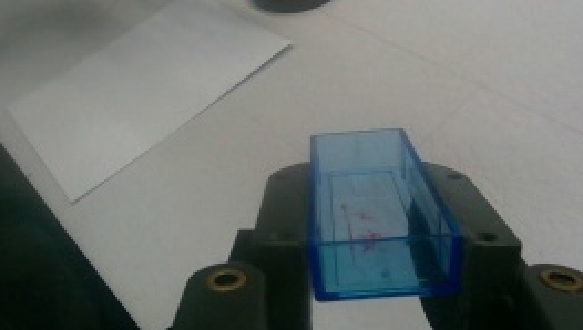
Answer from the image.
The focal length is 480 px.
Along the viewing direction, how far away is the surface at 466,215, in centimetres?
It's 8.0 cm away.
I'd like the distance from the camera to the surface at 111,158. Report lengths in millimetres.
Around 269 mm.
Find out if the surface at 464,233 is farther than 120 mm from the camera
nope
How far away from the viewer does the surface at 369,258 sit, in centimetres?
Its depth is about 7.8 cm.
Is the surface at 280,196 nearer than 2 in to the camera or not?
nope
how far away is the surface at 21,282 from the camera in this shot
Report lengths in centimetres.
About 26.1 cm from the camera.
